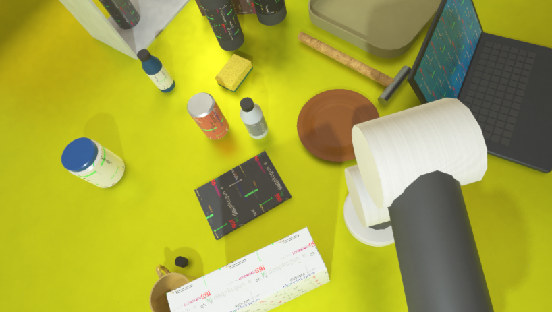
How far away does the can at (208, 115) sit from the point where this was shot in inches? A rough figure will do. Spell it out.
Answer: Thirty inches
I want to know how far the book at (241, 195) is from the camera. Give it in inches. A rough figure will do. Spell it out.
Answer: Thirty-one inches
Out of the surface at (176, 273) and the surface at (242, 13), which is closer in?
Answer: The surface at (176, 273)
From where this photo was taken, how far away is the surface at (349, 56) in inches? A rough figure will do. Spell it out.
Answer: Thirty-four inches
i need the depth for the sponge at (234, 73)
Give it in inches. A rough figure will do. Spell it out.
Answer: Thirty-five inches
